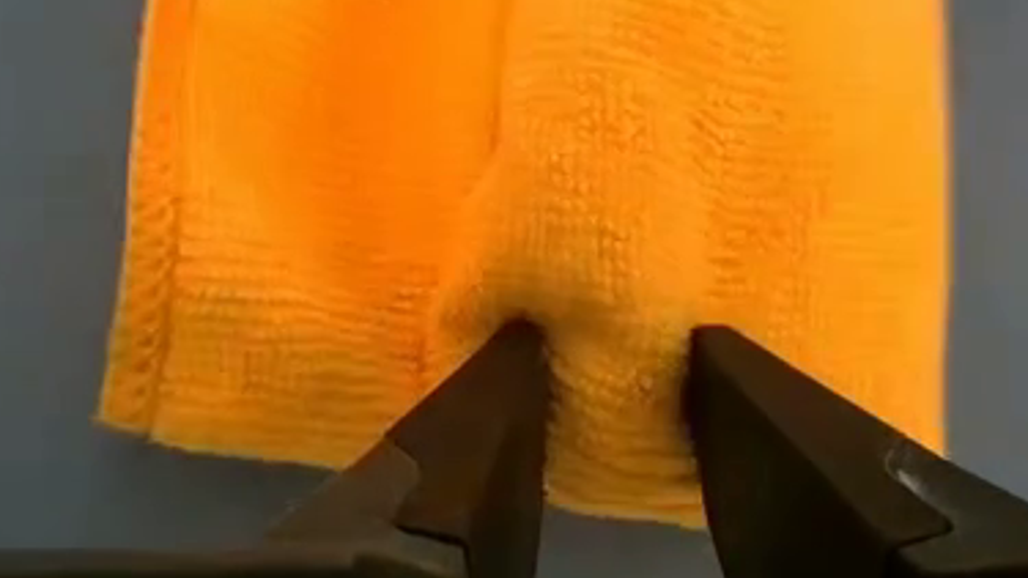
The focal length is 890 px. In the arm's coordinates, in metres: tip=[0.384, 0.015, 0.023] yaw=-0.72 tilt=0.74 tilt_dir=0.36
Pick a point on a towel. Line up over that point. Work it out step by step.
Towel: pixel (541, 80)
Where the gripper would land: (616, 370)
Gap right in the image ≈ -0.014 m
Gap up in the image ≈ 0.031 m
Image right, in the arm's axes = (cos(yaw), sin(yaw)) = (cos(-0.72), sin(-0.72)) = (0.752, -0.659)
Image up, in the arm's axes = (-sin(yaw), cos(yaw)) = (0.659, 0.752)
Move = gap right * image right + gap up * image up = -0.014 * (0.752, -0.659) + 0.031 * (0.659, 0.752) = (0.010, 0.033) m
Target = tip + move = (0.384, 0.015) + (0.010, 0.033) = (0.394, 0.048) m
Distance to move = sqrt(0.010^2 + 0.033^2) = 0.034 m
Lined up before the move (within 0.02 m)? 0.034 >= 0.02, so no
